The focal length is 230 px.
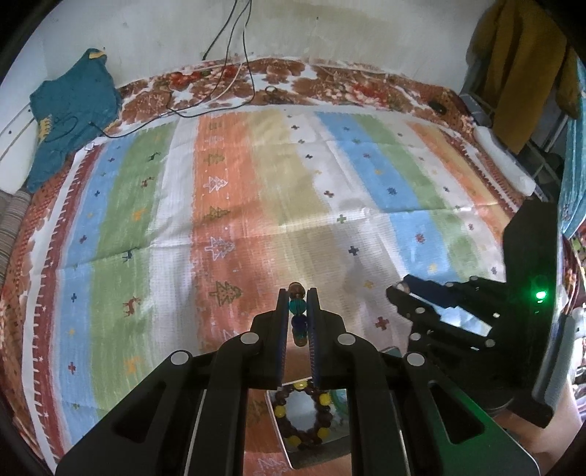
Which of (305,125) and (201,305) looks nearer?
(201,305)

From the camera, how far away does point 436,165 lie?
0.522 meters

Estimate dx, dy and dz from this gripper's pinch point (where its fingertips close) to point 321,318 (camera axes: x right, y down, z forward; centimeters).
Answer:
(1.1, -0.1, -3.6)

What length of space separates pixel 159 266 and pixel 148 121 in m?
0.490

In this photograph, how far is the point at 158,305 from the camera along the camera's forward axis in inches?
9.61

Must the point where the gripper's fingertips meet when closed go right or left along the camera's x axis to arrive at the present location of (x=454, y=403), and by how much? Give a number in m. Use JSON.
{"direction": "right", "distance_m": 0.047}

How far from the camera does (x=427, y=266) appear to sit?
33.5 centimetres

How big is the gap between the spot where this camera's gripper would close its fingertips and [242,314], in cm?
15.6

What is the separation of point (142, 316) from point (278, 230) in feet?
0.759

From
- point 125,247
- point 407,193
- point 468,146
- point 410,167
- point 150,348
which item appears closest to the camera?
point 150,348

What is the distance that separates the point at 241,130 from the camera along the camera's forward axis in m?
0.466

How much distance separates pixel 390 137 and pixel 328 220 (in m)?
0.401

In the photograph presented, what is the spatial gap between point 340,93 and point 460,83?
0.889m

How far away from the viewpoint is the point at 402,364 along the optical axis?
0.062 meters

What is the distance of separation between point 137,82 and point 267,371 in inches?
40.16

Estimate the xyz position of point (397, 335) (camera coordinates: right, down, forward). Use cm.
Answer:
(13.5, 12.7, 26.4)

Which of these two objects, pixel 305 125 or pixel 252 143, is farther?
pixel 305 125

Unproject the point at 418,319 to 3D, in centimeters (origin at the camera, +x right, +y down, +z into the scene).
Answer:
(8.8, 5.6, 13.9)

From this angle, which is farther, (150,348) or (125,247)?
(125,247)

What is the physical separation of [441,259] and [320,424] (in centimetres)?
33.3

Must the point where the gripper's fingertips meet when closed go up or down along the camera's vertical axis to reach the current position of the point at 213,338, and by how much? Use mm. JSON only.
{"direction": "down", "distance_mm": 79}

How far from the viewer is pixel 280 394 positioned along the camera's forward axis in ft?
0.679

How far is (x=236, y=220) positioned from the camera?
33.4cm

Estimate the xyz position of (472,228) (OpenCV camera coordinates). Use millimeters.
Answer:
(408, -30, 408)

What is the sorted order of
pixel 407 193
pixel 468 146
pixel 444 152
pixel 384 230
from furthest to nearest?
pixel 468 146, pixel 444 152, pixel 407 193, pixel 384 230

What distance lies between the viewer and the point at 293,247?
0.324 meters

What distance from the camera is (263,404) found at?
0.203 m
